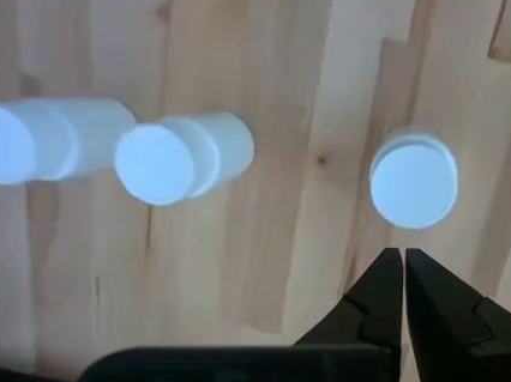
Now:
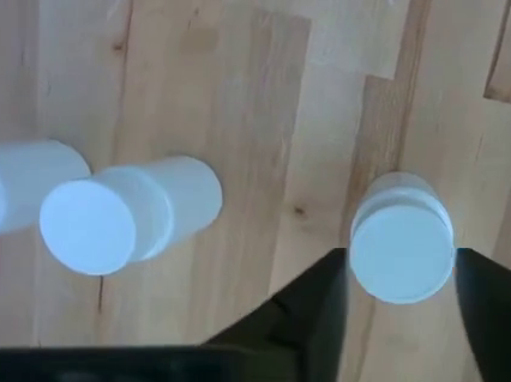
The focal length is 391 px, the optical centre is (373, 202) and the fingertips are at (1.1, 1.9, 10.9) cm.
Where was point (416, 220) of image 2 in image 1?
[426, 158]
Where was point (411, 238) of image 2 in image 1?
[424, 171]
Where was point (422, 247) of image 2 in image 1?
[433, 179]
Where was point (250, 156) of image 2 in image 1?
[279, 111]
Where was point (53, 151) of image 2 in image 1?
[109, 106]
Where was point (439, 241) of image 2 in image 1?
[447, 173]
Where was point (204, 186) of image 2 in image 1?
[239, 137]
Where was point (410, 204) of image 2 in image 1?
[421, 144]
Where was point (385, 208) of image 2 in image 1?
[400, 148]
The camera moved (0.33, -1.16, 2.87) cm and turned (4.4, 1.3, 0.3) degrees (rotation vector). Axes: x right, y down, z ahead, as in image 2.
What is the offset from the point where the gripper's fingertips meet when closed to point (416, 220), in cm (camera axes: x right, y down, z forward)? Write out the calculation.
In image 1: (426, 158)
Lens distortion: small
With the camera's turn undone = (426, 158) rotated by (-4.4, -1.3, -0.3) degrees = (417, 188)
Shift in y = 188 - 220 = -32 px
Pixels from centre = 188 - 202 = -14 px
Depth = (focal length × move down - pixels from centre × move ahead) / shift = (391 × (-1.16) - (-14) × 2.87) / (-32) = (-453.56 - (-40.18)) / (-32) = -413.38 / (-32) = 12.9 cm
Right of the camera = (x - centre x) × depth / focal length = (416 - 373) × 12.9 / 391 = 1.4 cm
Down from the camera = (y - centre y) × depth / focal length = (220 - 202) × 12.9 / 391 = 0.6 cm
From the fingertips = (right, down, depth) - fingertips = (1.4, 0.6, 12.9) - (1.1, 1.9, 10.9) = (0.3, -1.3, 2.0) cm
Between the fingers? no
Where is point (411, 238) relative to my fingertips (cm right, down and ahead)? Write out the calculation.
In image 1: (424, 171)
Lens distortion: small
With the camera's turn undone = (424, 171) rotated by (-4.4, -1.3, -0.3) degrees = (415, 201)
Shift in y = 201 - 238 = -37 px
Pixels from centre = 201 - 202 = -1 px
Depth = (focal length × move down - pixels from centre × move ahead) / shift = (391 × (-1.16) - (-1) × 2.87) / (-37) = (-453.56 - (-2.87)) / (-37) = -450.69 / (-37) = 12.2 cm
Right of the camera = (x - centre x) × depth / focal length = (411 - 373) × 12.2 / 391 = 1.2 cm
Down from the camera = (y - centre y) × depth / focal length = (238 - 202) × 12.2 / 391 = 1.1 cm
From the fingertips = (right, down, depth) - fingertips = (1.2, 1.1, 12.2) - (1.1, 1.9, 10.9) = (0.1, -0.8, 1.3) cm
Between the fingers? maybe
